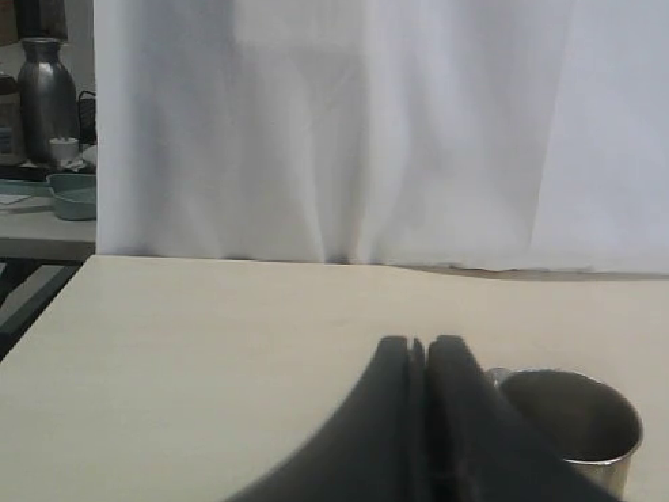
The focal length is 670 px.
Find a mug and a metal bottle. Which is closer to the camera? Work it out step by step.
Mug: pixel (585, 417), depth ≈ 38.6 cm
Metal bottle: pixel (48, 91), depth ≈ 93.6 cm
Depths: 38.6 < 93.6
Closer to the camera: mug
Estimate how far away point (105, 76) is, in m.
0.610
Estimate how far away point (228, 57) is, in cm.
61.3
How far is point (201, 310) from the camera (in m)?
0.587
